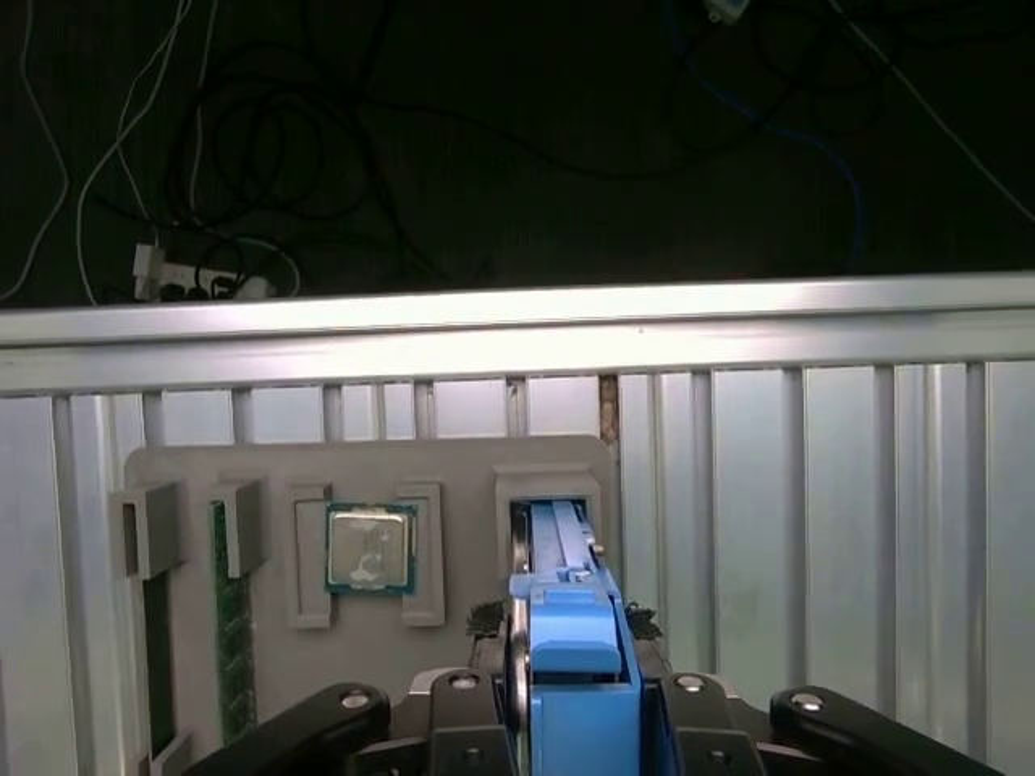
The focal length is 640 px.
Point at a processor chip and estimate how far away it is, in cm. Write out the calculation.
Location: (371, 548)
Endpoints: (325, 548), (414, 548)
Apparent size = 414 − 325 = 89 px
Real size ≈ 3.7 cm
Depth = focal length × real size / apparent size = 640 × 3.7 / 89 = 26.6 cm
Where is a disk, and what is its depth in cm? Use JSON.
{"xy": [566, 641], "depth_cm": 12.3}
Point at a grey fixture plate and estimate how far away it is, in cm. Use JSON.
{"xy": [468, 461], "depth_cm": 27.1}
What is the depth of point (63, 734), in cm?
28.4
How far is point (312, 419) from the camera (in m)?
0.28
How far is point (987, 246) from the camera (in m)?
1.10
